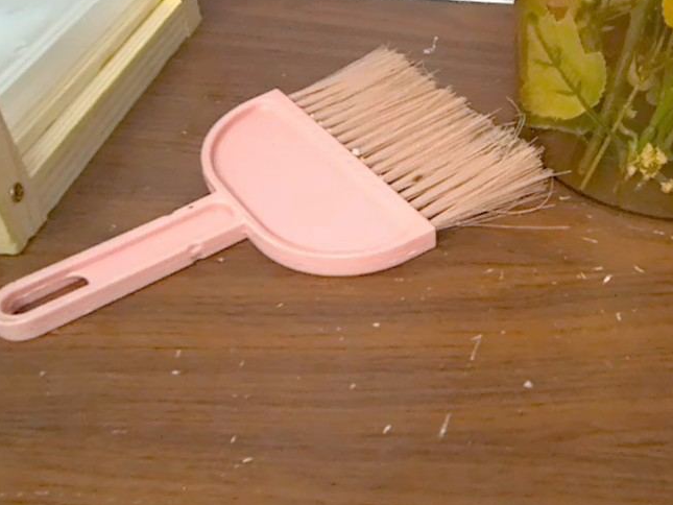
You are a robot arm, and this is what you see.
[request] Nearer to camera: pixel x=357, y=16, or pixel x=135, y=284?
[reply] pixel x=135, y=284
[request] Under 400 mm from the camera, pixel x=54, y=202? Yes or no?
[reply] Yes
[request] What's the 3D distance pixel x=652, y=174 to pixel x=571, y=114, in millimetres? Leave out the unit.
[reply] 43
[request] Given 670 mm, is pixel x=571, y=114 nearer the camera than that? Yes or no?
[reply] Yes
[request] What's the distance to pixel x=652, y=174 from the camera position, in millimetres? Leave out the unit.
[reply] 274
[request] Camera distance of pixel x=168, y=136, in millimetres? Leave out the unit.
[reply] 371
